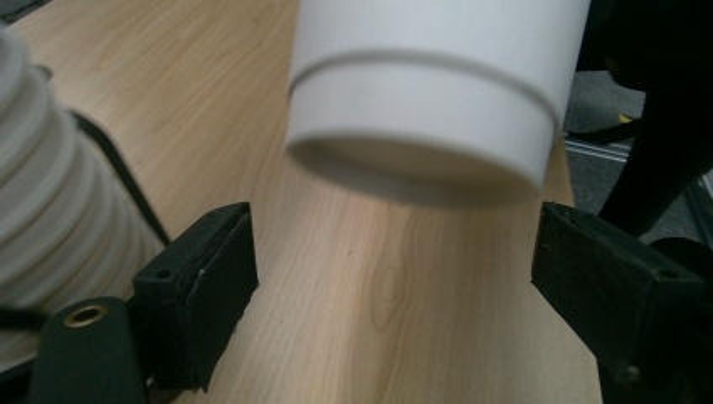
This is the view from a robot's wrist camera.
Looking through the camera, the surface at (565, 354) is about 21.5 cm away.
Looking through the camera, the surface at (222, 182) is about 28.2 cm away.
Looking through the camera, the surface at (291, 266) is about 24.2 cm away.
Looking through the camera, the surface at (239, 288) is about 8.6 cm away.
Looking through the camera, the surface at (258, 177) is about 28.7 cm away.
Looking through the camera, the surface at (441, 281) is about 24.1 cm away.
